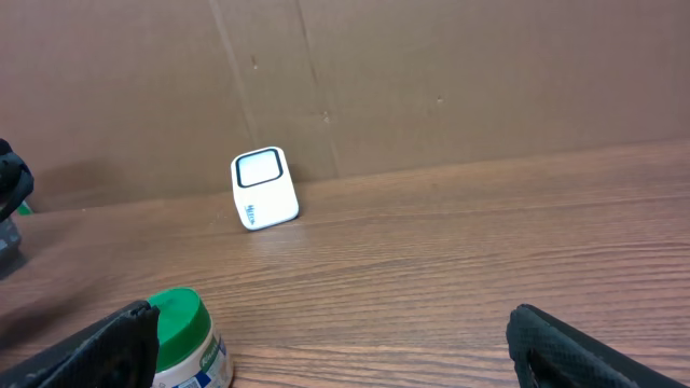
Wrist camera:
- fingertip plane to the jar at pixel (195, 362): 10.7 cm
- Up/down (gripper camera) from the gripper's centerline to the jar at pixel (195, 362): down
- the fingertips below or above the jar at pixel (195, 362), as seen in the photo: above
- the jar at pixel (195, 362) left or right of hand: left
